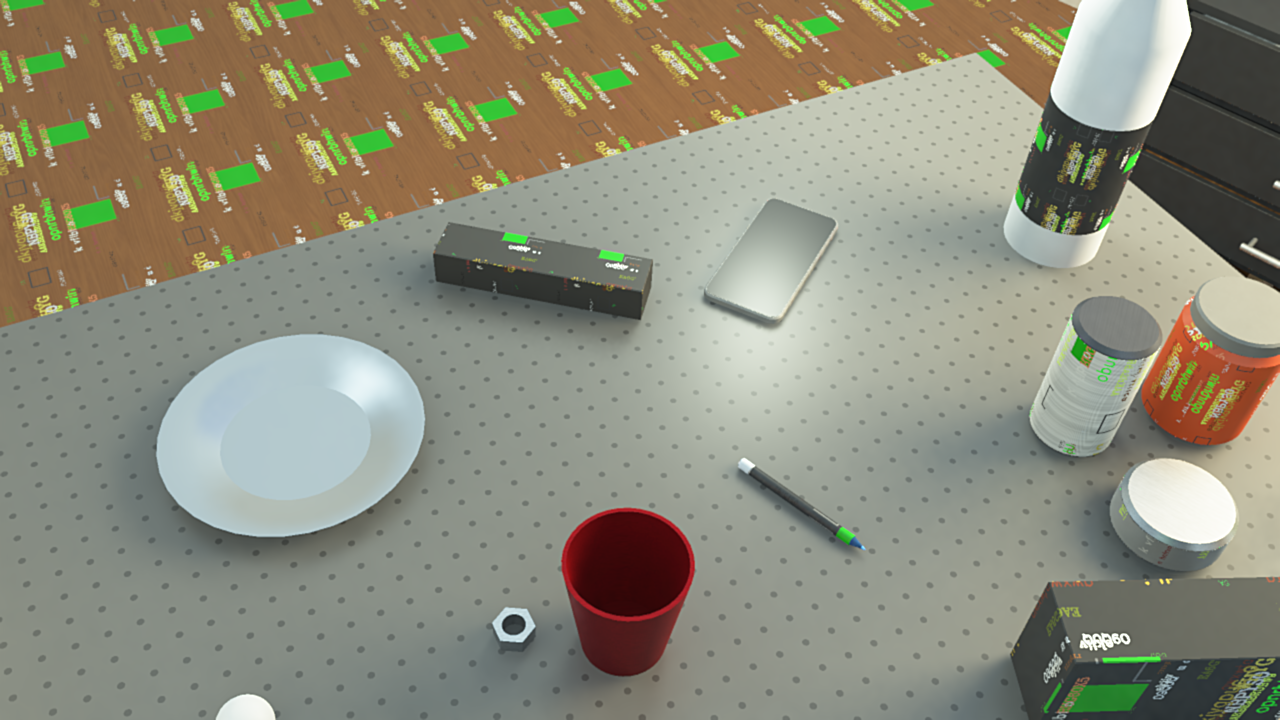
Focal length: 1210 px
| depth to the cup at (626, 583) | 845mm. |
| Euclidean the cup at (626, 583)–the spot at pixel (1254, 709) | 422mm. |
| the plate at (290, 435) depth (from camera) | 944mm. |
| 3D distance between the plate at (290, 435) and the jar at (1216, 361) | 709mm. |
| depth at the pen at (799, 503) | 916mm. |
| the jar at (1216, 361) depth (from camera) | 916mm. |
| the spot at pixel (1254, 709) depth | 797mm. |
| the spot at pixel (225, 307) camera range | 1041mm. |
